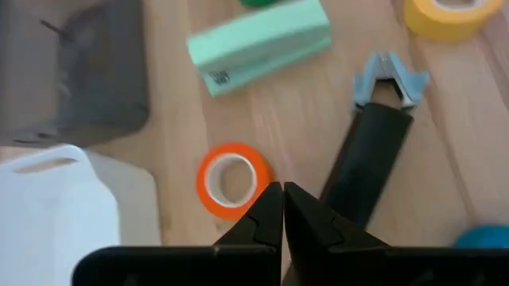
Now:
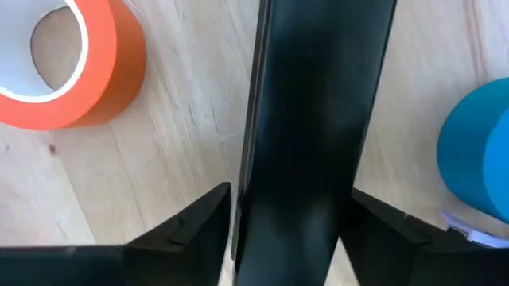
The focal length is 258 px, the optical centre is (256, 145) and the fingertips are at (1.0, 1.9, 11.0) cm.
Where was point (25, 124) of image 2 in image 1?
[215, 213]
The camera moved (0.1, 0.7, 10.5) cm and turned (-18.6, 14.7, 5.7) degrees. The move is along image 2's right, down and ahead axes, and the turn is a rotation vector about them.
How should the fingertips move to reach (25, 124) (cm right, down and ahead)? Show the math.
In image 1: (215, 213)
Lens distortion: small
Corrected for the turn = (215, 213) rotated by (18.6, -14.7, -5.7) degrees = (148, 136)
Shift in x = 148 − 25 = 123 px
Pixels from centre = 148 − 256 = -108 px
Depth = (focal length × move right − pixels from centre × move ahead) / shift = (258 × 0.1 − (-108) × 10.5) / 123 = (25.8 − (-1134)) / 123 = 1159.8 / 123 = 9.4 cm
Right of the camera ≈ -8.6 cm
Down from the camera ≈ -0.8 cm
From the fingertips = (right, down, depth) − fingertips = (-8.6, -0.8, 9.4) − (1.0, 1.9, 11.0) = (-9.6, -2.7, -1.6) cm
Would the fingertips close on that exact spot? no
